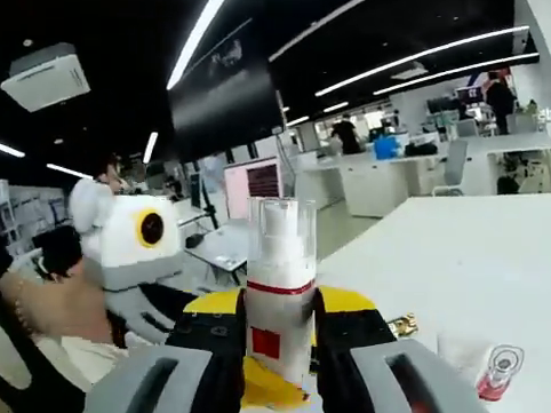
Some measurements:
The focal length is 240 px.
For pixel (449,44) versus pixel (437,119), closer to the camera is pixel (449,44).
The camera's distance to pixel (332,241) comes out to 2.69 metres.
Between pixel (332,247) and pixel (369,110), the object deeper in the scene is pixel (369,110).
The image puts pixel (325,16) at a depth of 2.36 metres.
The real-world distance between pixel (449,44) and pixel (332,247) is approximately 4.45 metres.
Pixel (96,276) sits 0.13 metres from the camera.
